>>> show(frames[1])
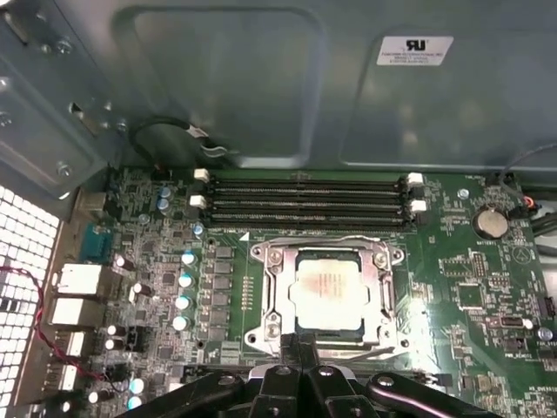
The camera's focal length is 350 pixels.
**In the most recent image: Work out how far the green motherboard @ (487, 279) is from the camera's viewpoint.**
22.8 cm

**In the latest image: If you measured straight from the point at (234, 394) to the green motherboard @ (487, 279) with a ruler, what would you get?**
19.8 cm

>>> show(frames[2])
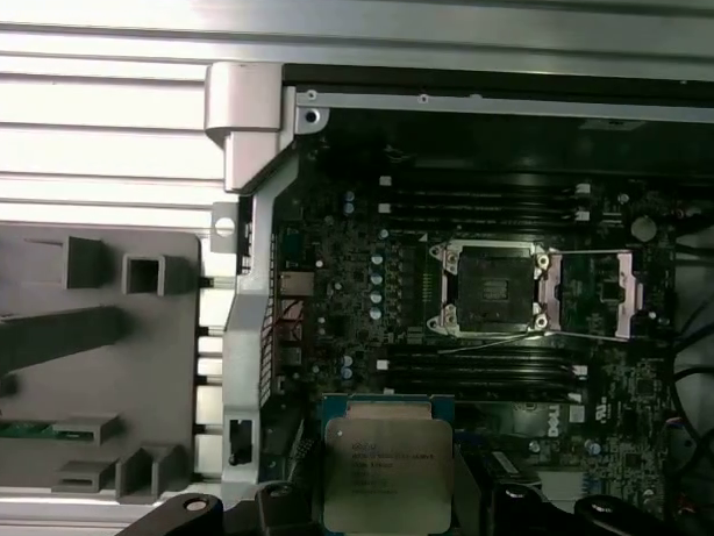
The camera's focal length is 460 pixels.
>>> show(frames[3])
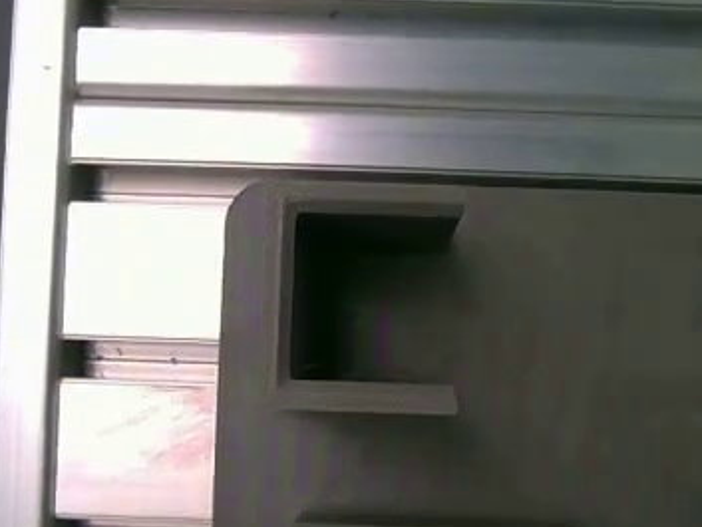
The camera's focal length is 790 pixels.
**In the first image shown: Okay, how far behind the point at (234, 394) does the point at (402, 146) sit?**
12.6 cm

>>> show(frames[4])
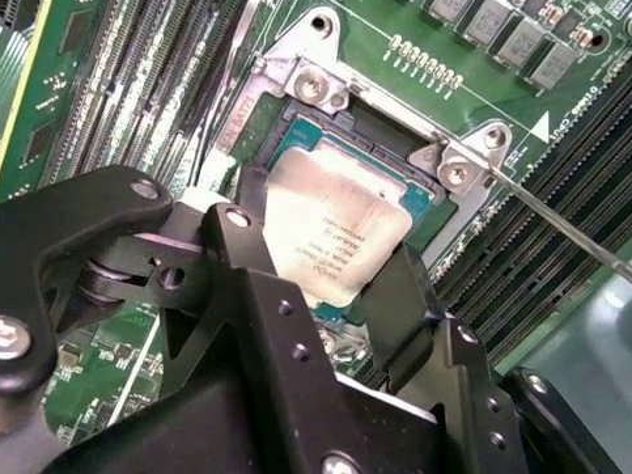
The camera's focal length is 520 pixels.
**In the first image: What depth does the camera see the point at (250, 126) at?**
21.6 cm

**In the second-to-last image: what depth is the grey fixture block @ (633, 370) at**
16.6 cm

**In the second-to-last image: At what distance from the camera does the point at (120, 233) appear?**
18.1 cm

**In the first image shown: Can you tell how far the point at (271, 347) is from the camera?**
21.2 cm

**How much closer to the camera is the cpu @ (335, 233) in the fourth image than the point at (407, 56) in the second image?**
22.2 cm

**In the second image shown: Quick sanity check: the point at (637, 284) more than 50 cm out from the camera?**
no

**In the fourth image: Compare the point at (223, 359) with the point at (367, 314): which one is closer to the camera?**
the point at (223, 359)

